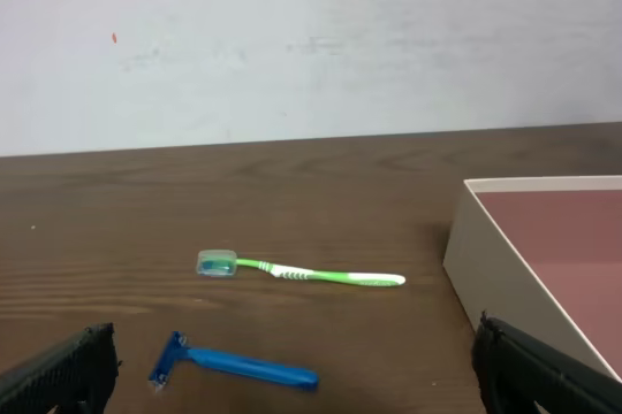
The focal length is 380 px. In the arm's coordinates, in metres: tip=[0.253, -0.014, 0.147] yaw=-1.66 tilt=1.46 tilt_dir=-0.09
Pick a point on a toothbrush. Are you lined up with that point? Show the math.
Toothbrush: pixel (219, 262)
Where the gripper would land, going straight down: below the image
Error right in the image ≈ -0.064 m
Error up in the image ≈ 0.200 m
Image right, in the arm's axes = (cos(yaw), sin(yaw)) = (cos(-1.66), sin(-1.66)) = (-0.089, -0.996)
Image up, in the arm's axes = (-sin(yaw), cos(yaw)) = (0.996, -0.089)
Move = error right · image right + error up · image up = -0.064 · (-0.089, -0.996) + 0.200 · (0.996, -0.089) = (0.205, 0.046) m
Target = tip + move = (0.253, -0.014) + (0.205, 0.046) = (0.458, 0.032) m
Distance to move = √(0.205² + 0.046²) = 0.210 m
Lined up (within 0.02 m)? 0.210 ≥ 0.02, so no
